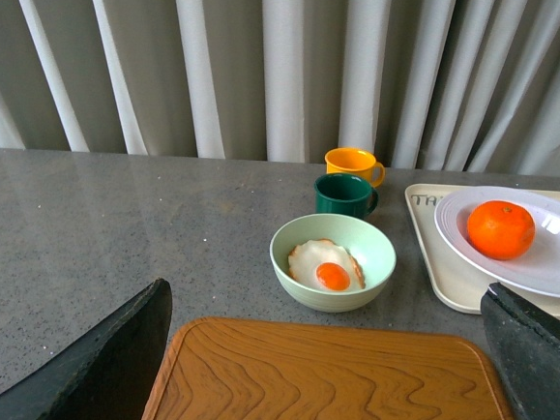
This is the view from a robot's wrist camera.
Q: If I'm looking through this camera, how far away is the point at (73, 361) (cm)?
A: Somewhere near 6.9cm.
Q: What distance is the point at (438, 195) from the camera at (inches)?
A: Around 23.7in.
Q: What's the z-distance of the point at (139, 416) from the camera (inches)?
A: Close to 3.4in.
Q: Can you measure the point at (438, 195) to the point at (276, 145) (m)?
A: Straight line: 0.288m.
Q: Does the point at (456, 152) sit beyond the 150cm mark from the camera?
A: no
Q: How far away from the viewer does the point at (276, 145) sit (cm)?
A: It's about 69.5cm away.
